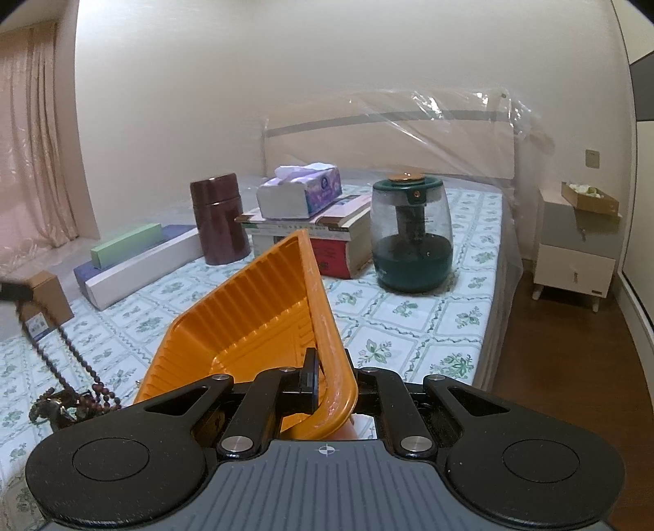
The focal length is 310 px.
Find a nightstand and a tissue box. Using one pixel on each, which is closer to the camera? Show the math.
Nightstand: pixel (577, 246), depth ≈ 96.8 cm
Tissue box: pixel (298, 192), depth ≈ 46.5 cm
Depths: 46.5 < 96.8
Answer: tissue box
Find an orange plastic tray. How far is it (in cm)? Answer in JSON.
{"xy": [260, 321], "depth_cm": 31.7}
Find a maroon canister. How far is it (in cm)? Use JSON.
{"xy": [216, 198], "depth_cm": 60.1}
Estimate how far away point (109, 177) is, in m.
1.125
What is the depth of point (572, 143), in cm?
102.8
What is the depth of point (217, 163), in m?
1.680
